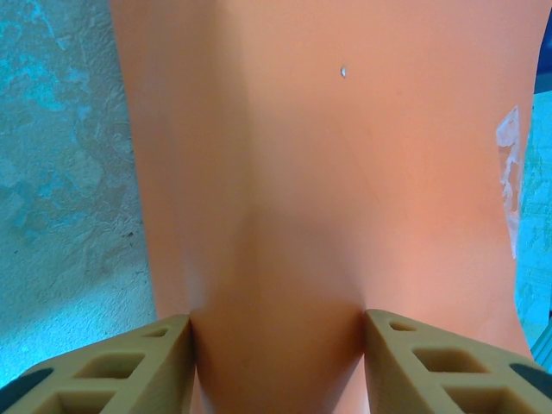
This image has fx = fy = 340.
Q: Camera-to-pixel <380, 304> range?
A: 10.6 centimetres
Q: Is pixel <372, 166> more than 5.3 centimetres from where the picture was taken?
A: Yep
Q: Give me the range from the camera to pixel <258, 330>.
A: 8.1 centimetres
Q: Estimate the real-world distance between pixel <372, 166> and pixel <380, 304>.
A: 4.3 centimetres
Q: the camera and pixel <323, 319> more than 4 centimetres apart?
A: Yep
